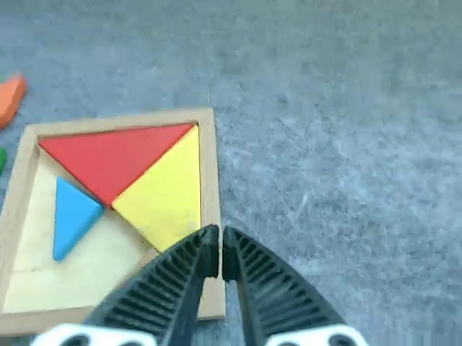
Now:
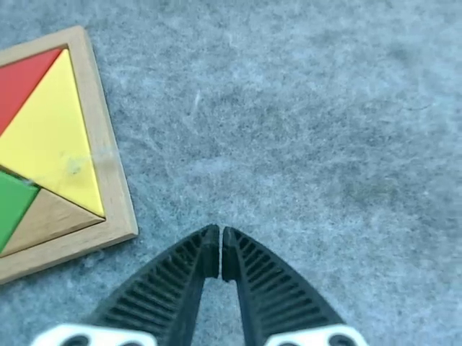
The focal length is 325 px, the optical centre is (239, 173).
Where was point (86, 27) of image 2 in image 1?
[213, 109]
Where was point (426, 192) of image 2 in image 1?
out of view
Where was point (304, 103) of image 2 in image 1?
[405, 225]
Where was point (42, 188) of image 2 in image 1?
[149, 246]
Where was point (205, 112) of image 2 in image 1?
[307, 211]
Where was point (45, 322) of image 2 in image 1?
out of view
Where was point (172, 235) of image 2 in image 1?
hidden
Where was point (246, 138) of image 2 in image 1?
[343, 246]
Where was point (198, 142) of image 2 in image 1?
[297, 237]
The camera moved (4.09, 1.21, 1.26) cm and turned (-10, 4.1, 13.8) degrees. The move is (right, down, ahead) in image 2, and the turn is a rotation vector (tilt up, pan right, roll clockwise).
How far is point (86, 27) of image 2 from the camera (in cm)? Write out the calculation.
In image 1: (213, 109)
Lens distortion: small
Without the rotation = (213, 109) rotated by (10, -4.1, -13.8) degrees = (165, 59)
Shift in x = 165 − 86 = 79 px
Pixels from centre = 165 − 239 = -74 px
Depth = (focal length × move right − pixels from centre × move ahead) / shift = (325 × 4.09 − (-74) × 1.26) / 79 = (1329.25 − (-93.24)) / 79 = 1422.49 / 79 = 18.0 cm
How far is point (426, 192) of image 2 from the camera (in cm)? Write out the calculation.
In image 1: out of view, so can't triangulate
Depth by eye ≈ 14.6 cm
